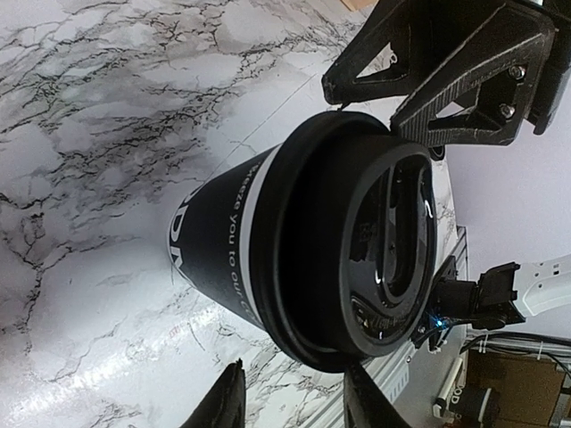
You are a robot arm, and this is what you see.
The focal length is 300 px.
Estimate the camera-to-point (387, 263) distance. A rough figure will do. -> about 0.09m
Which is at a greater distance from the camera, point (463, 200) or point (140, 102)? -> point (463, 200)
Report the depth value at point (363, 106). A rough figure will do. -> about 0.30m
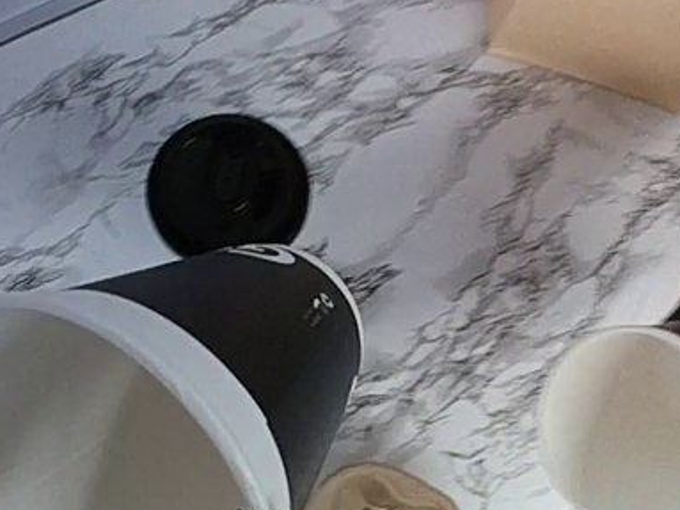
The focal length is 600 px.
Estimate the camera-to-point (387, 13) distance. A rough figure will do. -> about 0.49m
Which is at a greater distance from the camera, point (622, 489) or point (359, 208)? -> point (359, 208)
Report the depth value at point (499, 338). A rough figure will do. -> about 0.43m
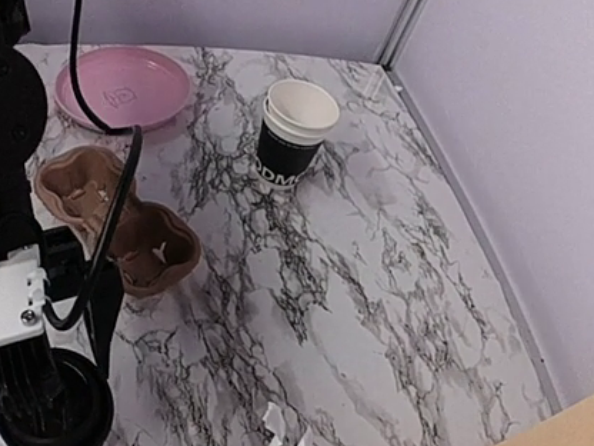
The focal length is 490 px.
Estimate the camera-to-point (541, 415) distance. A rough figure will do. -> about 0.54m
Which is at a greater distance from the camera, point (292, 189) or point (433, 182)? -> point (433, 182)
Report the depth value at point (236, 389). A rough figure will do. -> about 0.46m
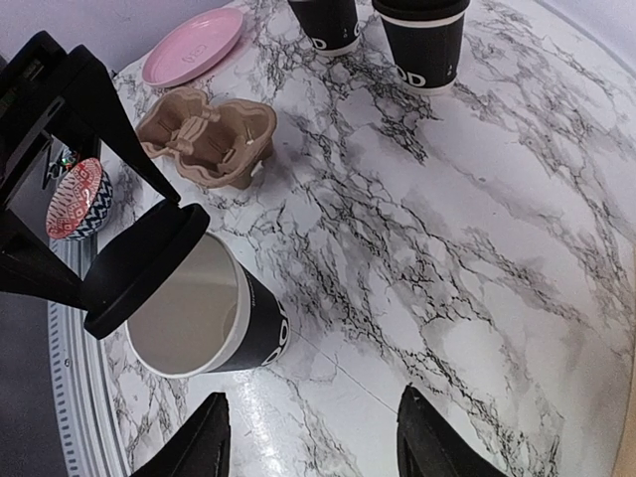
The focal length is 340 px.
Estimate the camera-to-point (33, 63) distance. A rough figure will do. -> about 0.09m
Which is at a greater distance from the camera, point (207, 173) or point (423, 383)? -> point (207, 173)
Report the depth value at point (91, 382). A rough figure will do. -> about 0.31m
